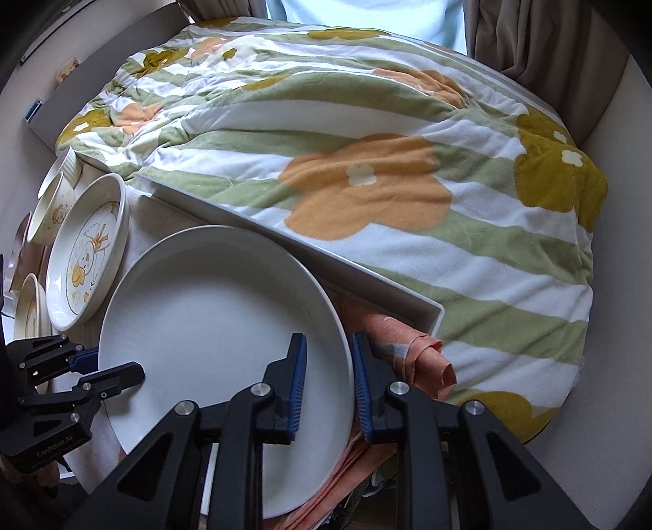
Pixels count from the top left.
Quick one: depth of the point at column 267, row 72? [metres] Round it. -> I'd estimate 0.53 metres.
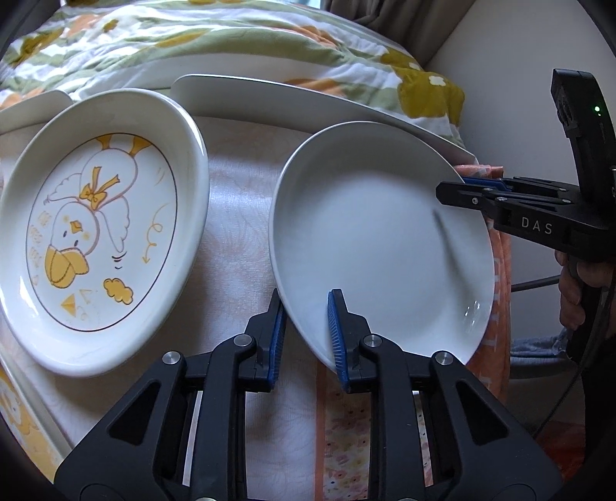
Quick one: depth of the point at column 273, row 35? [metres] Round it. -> I'd estimate 0.35 metres.
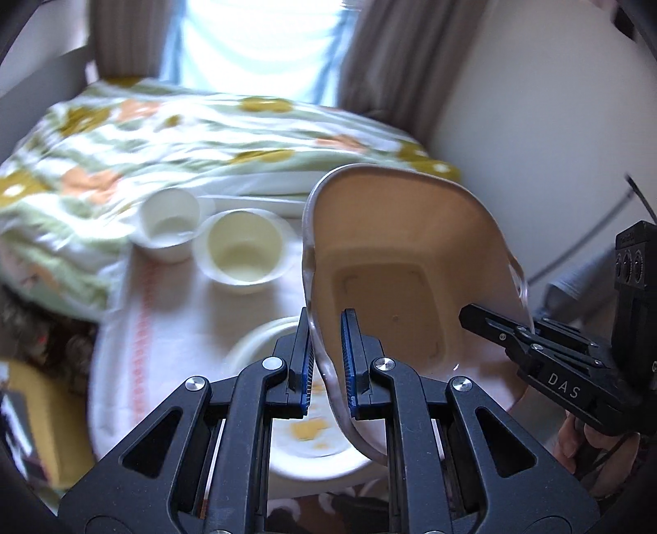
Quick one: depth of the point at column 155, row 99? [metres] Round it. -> I'd estimate 0.83 metres.
